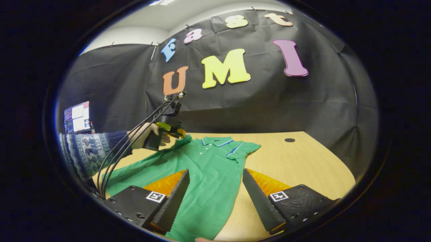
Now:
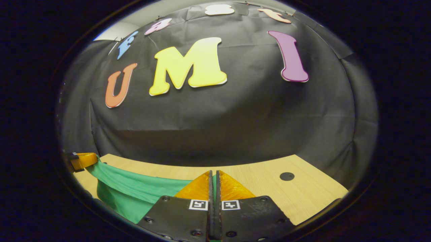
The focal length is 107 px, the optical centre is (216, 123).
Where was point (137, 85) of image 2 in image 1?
[191, 81]
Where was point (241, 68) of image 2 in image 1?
[258, 70]
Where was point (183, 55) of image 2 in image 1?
[222, 62]
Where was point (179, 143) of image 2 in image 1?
[222, 116]
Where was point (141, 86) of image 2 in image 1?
[194, 82]
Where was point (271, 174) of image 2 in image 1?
[278, 137]
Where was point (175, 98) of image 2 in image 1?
[220, 89]
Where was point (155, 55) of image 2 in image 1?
[202, 61]
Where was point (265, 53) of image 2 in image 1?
[273, 58]
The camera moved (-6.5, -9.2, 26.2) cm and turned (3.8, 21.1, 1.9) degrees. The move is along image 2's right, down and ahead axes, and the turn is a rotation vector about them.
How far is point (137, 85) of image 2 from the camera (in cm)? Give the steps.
Match in image 1: (191, 81)
Lens distortion: too large to triangulate
Depth by eye ≈ 39.8 cm
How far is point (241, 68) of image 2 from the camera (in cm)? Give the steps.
Match in image 1: (258, 70)
Lens distortion: too large to triangulate
Depth by eye ≈ 34.8 cm
